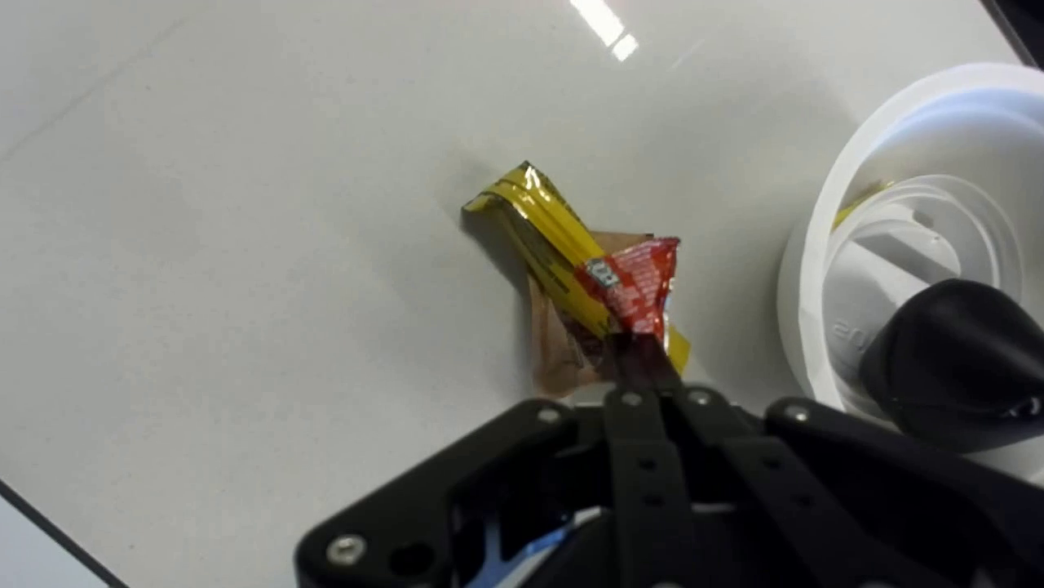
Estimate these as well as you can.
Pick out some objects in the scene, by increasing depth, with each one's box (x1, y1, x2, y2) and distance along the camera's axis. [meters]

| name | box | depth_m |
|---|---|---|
| yellow candy wrapper | [463, 162, 690, 374] | 0.188 |
| black plastic object | [860, 279, 1044, 452] | 0.192 |
| brown wrapper | [529, 231, 653, 399] | 0.200 |
| white plastic bucket | [777, 64, 1044, 483] | 0.205 |
| clear plastic cup lid | [823, 175, 1023, 417] | 0.224 |

